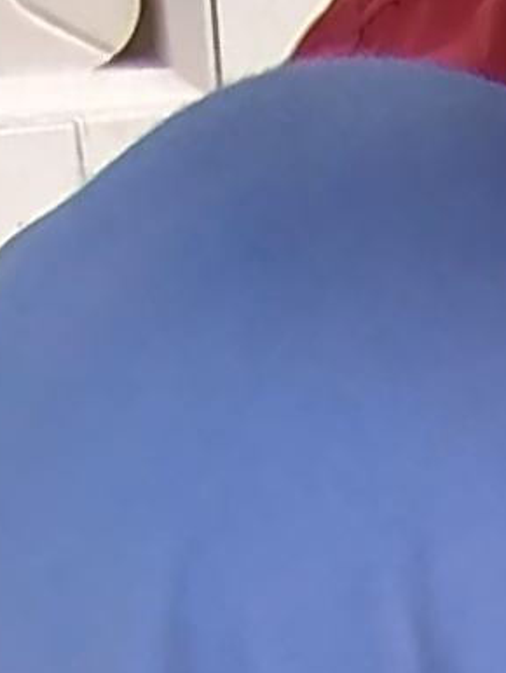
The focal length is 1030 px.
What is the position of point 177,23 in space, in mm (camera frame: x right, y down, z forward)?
(-54, -231, 829)

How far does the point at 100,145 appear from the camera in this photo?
32.39 inches

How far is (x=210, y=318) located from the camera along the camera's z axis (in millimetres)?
156

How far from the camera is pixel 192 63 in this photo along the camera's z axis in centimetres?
83.8

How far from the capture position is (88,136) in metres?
0.82

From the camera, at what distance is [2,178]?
2.583 ft

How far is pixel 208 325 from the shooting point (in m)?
0.16

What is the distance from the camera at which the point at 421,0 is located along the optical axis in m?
0.21

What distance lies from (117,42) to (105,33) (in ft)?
0.04

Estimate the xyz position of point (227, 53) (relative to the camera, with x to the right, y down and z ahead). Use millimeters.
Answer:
(-17, -214, 842)

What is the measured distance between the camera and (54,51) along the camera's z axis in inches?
31.39

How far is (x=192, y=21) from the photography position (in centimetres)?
83.2

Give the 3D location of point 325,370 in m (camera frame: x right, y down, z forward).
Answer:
(0.011, 0.005, 0.157)
